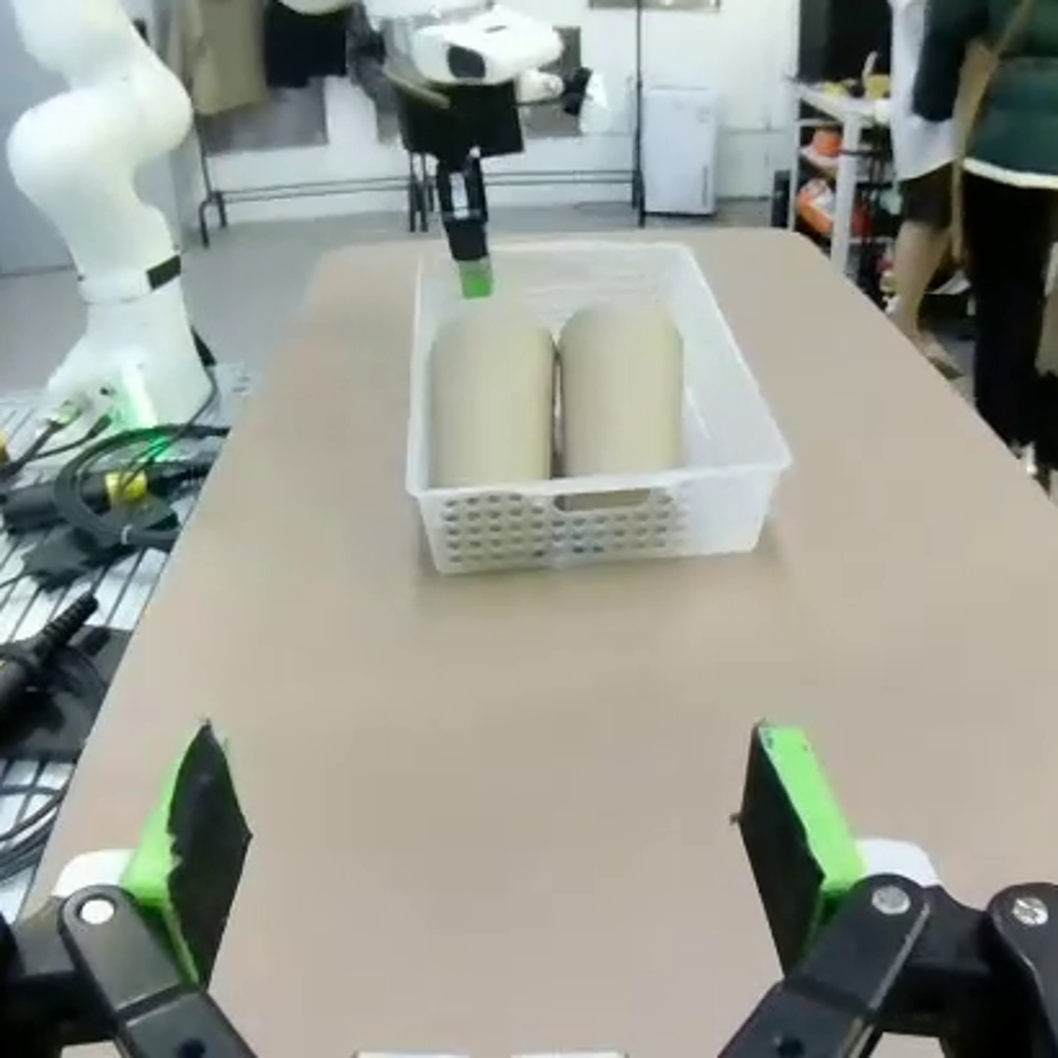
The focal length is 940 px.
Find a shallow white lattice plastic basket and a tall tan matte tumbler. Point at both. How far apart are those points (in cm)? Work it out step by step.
Shallow white lattice plastic basket: pixel (708, 504), depth ~ 51.3 cm
Tall tan matte tumbler: pixel (491, 354), depth ~ 57.3 cm
Gap across the image ~ 15.2 cm
Depth gap = 57.3 - 51.3 = 6.0 cm
Total distance = sqrt(gap across the image**2 + depth gap**2) = sqrt(15.2**2 + 6.0**2) = 16.3 cm
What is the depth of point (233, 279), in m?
3.372
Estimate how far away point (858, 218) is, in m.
2.910
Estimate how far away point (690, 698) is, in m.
0.447
